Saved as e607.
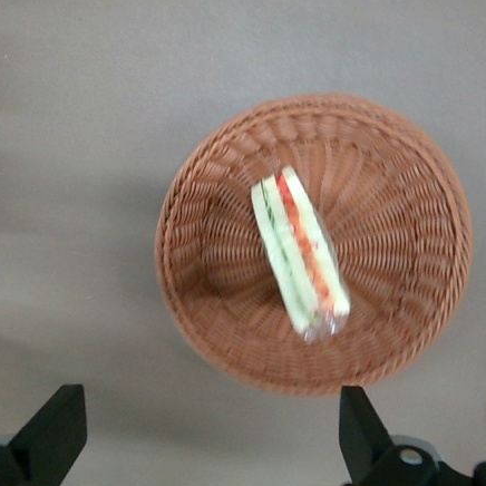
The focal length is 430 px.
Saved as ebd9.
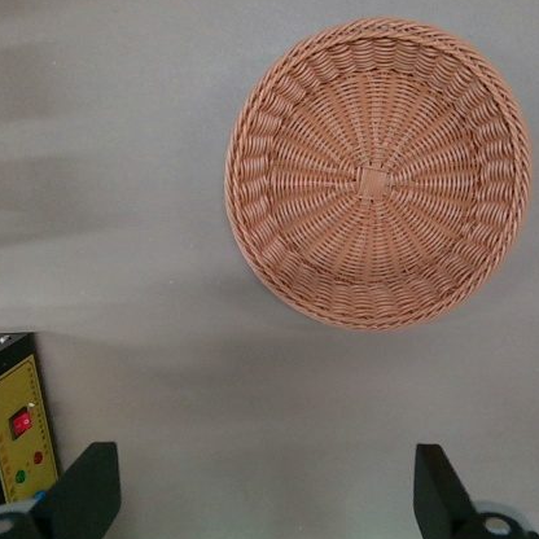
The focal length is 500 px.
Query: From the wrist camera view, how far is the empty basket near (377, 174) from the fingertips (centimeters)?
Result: 40.5
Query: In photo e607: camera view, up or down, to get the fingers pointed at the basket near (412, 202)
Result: up
